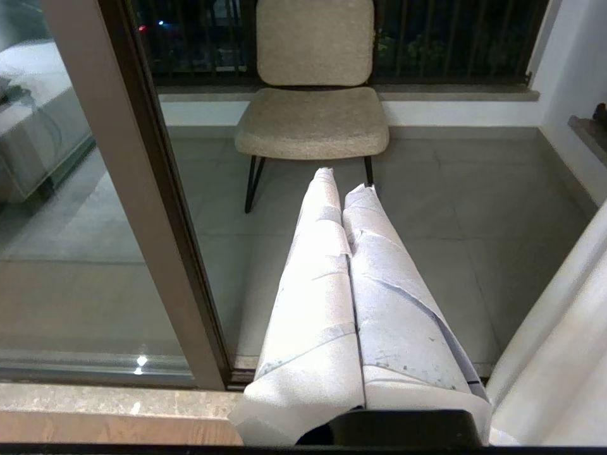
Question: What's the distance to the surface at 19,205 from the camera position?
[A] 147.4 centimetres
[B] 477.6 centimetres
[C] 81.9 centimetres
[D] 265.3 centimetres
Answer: C

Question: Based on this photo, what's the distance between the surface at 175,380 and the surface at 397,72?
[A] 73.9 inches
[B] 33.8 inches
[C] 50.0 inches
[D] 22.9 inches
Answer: A

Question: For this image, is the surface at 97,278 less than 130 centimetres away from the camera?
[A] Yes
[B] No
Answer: A

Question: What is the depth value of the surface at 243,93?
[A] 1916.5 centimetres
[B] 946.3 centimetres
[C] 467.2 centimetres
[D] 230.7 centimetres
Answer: D

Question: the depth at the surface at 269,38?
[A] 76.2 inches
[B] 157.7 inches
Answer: A

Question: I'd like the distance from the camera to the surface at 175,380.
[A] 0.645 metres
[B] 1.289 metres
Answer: B

